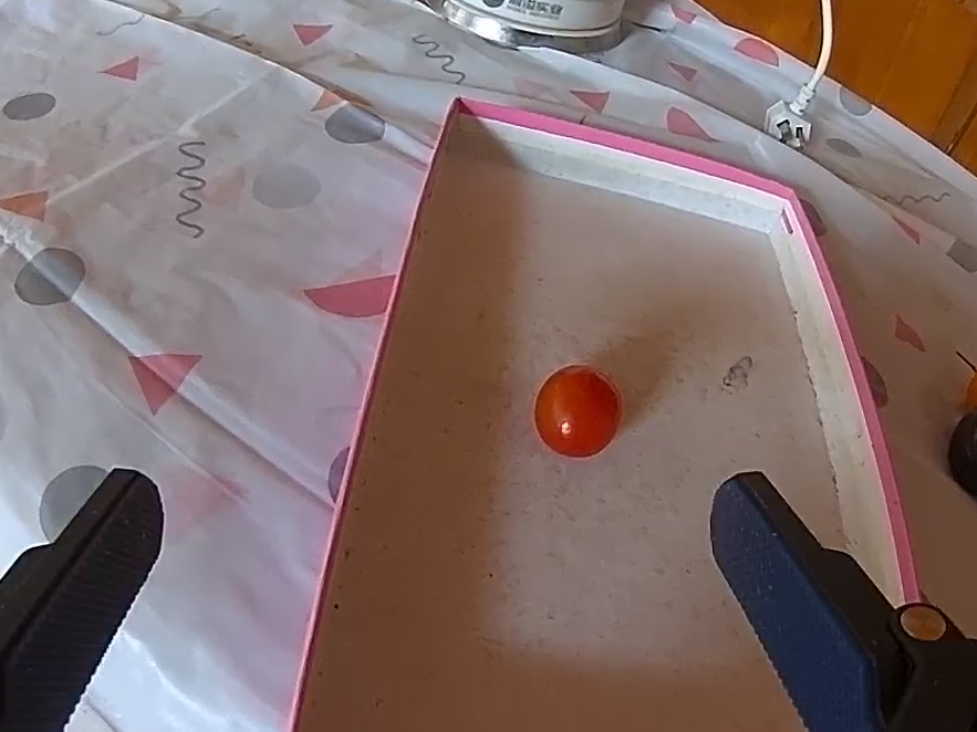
(1) How wide should I open the fingers to get around the tomato at 577,411?
Solution: The estimated width of the tomato at 577,411 is 2.9 cm.
(2) What is the distance between the tomato at 577,411 and the tray at 834,330, measured point to point?
Solution: From the tomato at 577,411 to the tray at 834,330 it is 13.8 cm.
(3) Say the depth of the tomato at 577,411.
Solution: Along the camera's viewing axis, the tomato at 577,411 is 20.8 cm out.
